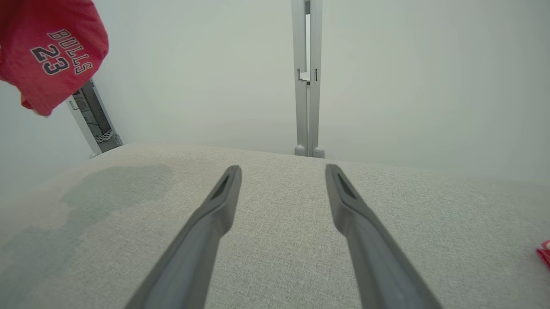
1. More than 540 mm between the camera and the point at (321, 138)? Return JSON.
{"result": true}
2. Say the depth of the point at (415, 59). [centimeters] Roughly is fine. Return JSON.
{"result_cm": 53}
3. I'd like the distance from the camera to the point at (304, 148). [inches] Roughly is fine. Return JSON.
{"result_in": 30}
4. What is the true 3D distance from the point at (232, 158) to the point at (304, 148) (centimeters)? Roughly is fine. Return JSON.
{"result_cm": 37}
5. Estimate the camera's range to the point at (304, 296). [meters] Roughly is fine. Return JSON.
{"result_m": 0.20}
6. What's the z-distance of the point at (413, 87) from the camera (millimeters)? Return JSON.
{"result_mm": 563}
